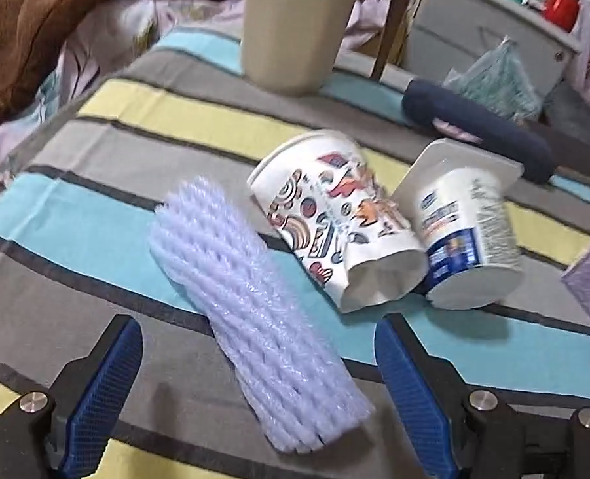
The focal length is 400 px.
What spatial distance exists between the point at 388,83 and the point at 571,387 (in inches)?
10.91

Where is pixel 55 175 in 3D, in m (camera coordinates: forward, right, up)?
(0.178, -0.121, 0.031)

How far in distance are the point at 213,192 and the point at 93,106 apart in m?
0.127

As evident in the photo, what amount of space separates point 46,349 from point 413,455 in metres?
0.146

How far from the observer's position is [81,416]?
69 mm

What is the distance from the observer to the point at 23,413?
0.064m

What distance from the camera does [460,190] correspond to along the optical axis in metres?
0.174

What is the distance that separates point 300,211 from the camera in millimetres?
179

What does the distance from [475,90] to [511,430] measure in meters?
0.896

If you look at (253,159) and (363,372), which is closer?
(363,372)

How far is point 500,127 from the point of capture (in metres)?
0.293

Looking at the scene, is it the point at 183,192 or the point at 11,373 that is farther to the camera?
the point at 183,192

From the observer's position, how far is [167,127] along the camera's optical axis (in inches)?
8.75

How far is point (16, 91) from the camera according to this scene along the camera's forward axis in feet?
0.969

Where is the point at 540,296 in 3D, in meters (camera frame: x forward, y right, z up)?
(0.213, 0.151, -0.037)

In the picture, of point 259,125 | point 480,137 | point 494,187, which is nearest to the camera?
point 494,187

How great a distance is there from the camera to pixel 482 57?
2.509 feet

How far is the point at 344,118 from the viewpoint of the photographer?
0.276 metres

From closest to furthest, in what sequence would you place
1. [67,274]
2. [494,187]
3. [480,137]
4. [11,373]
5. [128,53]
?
[11,373]
[67,274]
[494,187]
[480,137]
[128,53]

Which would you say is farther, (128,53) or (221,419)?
(128,53)

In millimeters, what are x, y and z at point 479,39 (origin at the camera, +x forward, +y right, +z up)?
(768, 431, 444)

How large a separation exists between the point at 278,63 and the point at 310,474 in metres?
0.250

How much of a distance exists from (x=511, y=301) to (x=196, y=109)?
22.2cm
